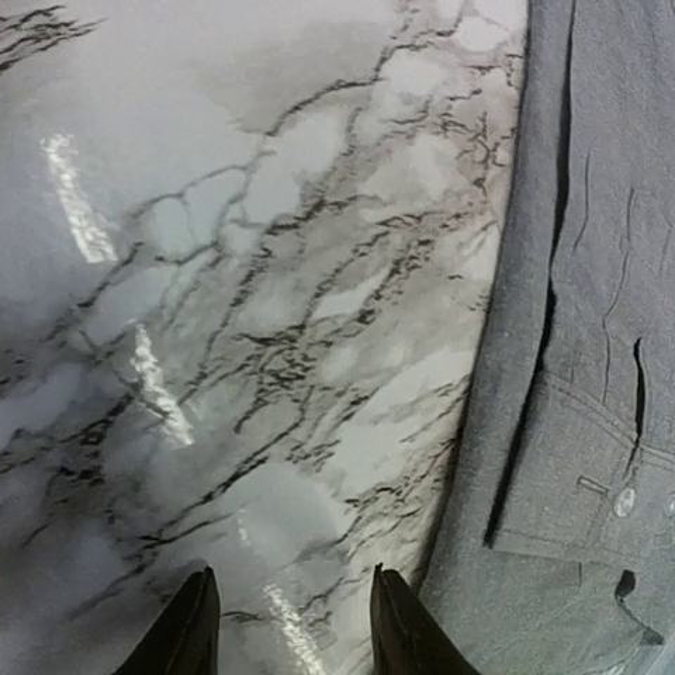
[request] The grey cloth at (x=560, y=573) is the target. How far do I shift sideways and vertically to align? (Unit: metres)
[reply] 0.097m right, 0.045m down.
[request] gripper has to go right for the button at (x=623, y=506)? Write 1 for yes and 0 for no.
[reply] 1
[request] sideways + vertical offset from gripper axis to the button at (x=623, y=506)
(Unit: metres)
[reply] 0.133m right, 0.035m down.
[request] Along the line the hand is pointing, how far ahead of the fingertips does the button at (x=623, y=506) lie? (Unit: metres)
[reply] About 0.049m.
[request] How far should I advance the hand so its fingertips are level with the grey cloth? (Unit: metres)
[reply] About 0.031m.
